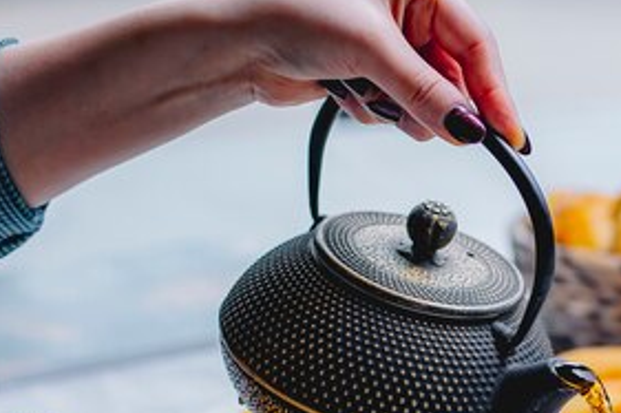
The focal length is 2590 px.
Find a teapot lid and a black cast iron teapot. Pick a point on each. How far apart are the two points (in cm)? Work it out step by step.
Teapot lid: at (420, 261), depth ~ 105.5 cm
Black cast iron teapot: at (396, 339), depth ~ 102.0 cm
Offset across the image ~ 3.3 cm
Depth offset = 105.5 - 102.0 = 3.5 cm
Straight-line distance = sqrt(offset across the image**2 + depth offset**2) = sqrt(3.3**2 + 3.5**2) = 4.8 cm
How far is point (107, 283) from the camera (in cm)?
155.5
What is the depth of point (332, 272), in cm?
103.7
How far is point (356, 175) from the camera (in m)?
1.780
